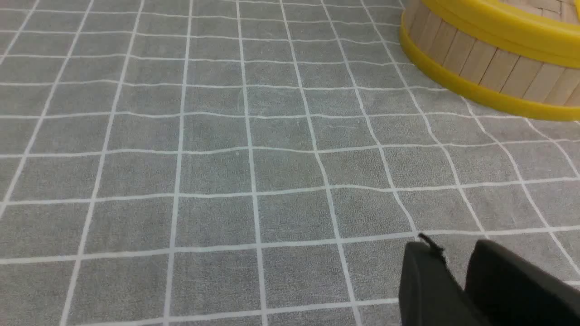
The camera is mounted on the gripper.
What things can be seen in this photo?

A checked cloth, part of a yellow and tan basket, and black gripper fingers.

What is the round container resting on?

It is resting on a grey cloth with a white grid pattern.

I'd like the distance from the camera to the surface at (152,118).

11.8 inches

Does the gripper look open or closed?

The gripper looks closed or nearly closed, as its dark fingers are close together.

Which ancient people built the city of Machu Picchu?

The Inca built Machu Picchu in the Andes of what is now Peru.

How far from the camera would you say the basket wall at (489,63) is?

13.3 inches

